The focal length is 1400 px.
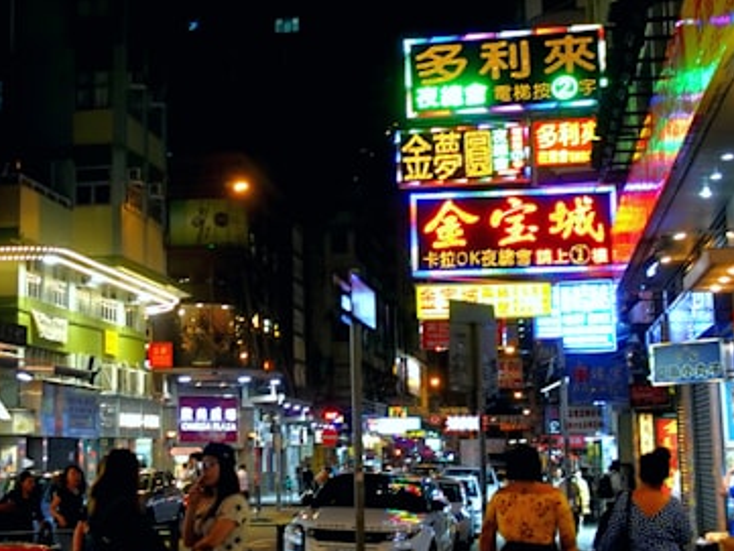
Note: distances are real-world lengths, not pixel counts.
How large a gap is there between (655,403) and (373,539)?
5598 mm

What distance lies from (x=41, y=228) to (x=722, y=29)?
33942 millimetres

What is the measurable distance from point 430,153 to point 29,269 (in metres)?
22.7

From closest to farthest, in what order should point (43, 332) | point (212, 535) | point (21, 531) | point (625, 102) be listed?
point (212, 535) < point (21, 531) < point (625, 102) < point (43, 332)

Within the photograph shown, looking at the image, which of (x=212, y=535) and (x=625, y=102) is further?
(x=625, y=102)

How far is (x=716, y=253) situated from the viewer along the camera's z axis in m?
14.7

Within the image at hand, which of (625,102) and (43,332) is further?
(43,332)

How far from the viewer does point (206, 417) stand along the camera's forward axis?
35.2m

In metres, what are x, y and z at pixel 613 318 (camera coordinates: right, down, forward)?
(4.88, 0.85, 29.30)

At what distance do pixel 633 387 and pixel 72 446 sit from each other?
25.0 m

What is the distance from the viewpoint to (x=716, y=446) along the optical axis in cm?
1989

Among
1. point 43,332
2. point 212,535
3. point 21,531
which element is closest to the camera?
point 212,535

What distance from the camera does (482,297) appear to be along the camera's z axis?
28.1 m

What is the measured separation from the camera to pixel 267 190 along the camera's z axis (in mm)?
75900

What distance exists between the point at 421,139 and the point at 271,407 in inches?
2022

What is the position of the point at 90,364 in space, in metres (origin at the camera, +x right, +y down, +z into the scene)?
(-9.35, 3.05, 46.67)

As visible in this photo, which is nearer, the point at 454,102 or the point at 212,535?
the point at 212,535

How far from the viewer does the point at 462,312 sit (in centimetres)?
1587

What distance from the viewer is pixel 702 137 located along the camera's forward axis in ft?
44.8

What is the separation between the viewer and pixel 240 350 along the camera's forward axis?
63.4 meters

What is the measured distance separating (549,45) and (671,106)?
6233 millimetres

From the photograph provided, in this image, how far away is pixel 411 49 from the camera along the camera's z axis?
830 inches

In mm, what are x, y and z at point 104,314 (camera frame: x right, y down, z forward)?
(-9450, 1409, 49758)
